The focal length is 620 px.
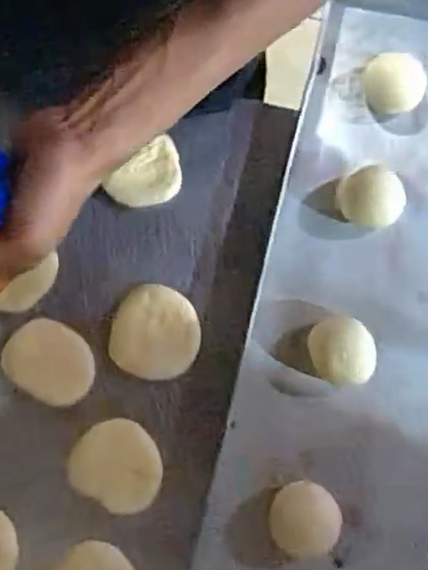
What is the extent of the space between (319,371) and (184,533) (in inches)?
6.57

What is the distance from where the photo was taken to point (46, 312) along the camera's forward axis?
1.806 ft

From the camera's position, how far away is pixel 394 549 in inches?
20.30

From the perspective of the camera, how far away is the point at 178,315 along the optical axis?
0.540 metres

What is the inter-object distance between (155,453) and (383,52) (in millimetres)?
425

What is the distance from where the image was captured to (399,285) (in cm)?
55.9

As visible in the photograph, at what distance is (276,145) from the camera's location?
1.833 ft

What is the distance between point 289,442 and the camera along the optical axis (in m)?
0.528

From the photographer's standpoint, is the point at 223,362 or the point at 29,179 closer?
the point at 29,179

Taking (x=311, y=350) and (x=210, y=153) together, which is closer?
(x=311, y=350)

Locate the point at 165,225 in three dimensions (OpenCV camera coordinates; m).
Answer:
(-0.045, -0.056, 0.577)

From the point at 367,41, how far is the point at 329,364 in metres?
0.318

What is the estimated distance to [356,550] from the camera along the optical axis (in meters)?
0.513

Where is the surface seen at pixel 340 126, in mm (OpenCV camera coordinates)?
(120, -150, 582)

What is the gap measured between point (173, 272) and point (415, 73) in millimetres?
292

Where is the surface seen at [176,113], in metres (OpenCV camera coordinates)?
(-0.022, -0.102, 0.364)

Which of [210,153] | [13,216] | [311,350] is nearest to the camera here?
[13,216]

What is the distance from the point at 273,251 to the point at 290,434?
15.3 centimetres

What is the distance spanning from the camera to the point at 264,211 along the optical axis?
21.63 inches

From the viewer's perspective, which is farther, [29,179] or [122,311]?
[122,311]

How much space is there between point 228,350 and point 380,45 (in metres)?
0.332

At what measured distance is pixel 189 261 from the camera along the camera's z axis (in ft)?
1.850

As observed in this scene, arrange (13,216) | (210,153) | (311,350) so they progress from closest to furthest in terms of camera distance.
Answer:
(13,216), (311,350), (210,153)
